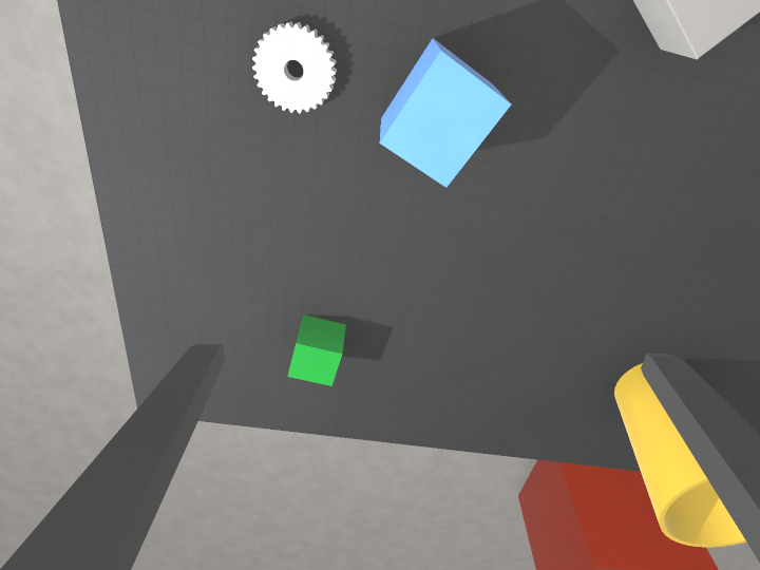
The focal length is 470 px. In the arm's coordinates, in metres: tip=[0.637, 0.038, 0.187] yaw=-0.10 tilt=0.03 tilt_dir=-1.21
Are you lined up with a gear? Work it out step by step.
Gear: at (303, 52)
Spot straight below the gripper: (410, 159)
Offset right in the image ≈ -0.057 m
Offset up in the image ≈ 0.044 m
Image right, in the arm's axes = (cos(yaw), sin(yaw)) = (cos(-0.10), sin(-0.10)) = (0.995, -0.100)
Image up, in the arm's axes = (-sin(yaw), cos(yaw)) = (0.100, 0.995)
Move = offset right × image right + offset up × image up = -0.057 × (0.995, -0.100) + 0.044 × (0.100, 0.995) = (-0.052, 0.049) m
Goal = tip + move = (0.637, 0.038) + (-0.052, 0.049) = (0.585, 0.087) m
Length of the move = √((-0.052)² + 0.049²) = 0.071 m
Lined up (within 0.02 m)? 0.071 ≥ 0.02, so no
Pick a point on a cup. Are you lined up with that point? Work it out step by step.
Cup: at (671, 470)
Spot straight below the gripper: (410, 159)
Offset right in the image ≈ 0.173 m
Offset up in the image ≈ -0.188 m
Image right, in the arm's axes = (cos(yaw), sin(yaw)) = (cos(-0.10), sin(-0.10)) = (0.995, -0.100)
Image up, in the arm's axes = (-sin(yaw), cos(yaw)) = (0.100, 0.995)
Move = offset right × image right + offset up × image up = 0.173 × (0.995, -0.100) + (-0.188) × (0.100, 0.995) = (0.153, -0.204) m
Goal = tip + move = (0.637, 0.038) + (0.153, -0.204) = (0.790, -0.166) m
Length of the move = √(0.153² + (-0.204)²) = 0.255 m
Lined up (within 0.02 m)? 0.255 ≥ 0.02, so no
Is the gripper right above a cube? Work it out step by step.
Cube: at (318, 350)
Spot straight below the gripper: (410, 159)
Offset right in the image ≈ -0.059 m
Offset up in the image ≈ -0.144 m
Image right, in the arm's axes = (cos(yaw), sin(yaw)) = (cos(-0.10), sin(-0.10)) = (0.995, -0.100)
Image up, in the arm's axes = (-sin(yaw), cos(yaw)) = (0.100, 0.995)
Move = offset right × image right + offset up × image up = -0.059 × (0.995, -0.100) + (-0.144) × (0.100, 0.995) = (-0.073, -0.137) m
Goal = tip + move = (0.637, 0.038) + (-0.073, -0.137) = (0.564, -0.099) m
Length of the move = √((-0.073)² + (-0.137)²) = 0.155 m
Lined up (within 0.02 m)? 0.155 ≥ 0.02, so no
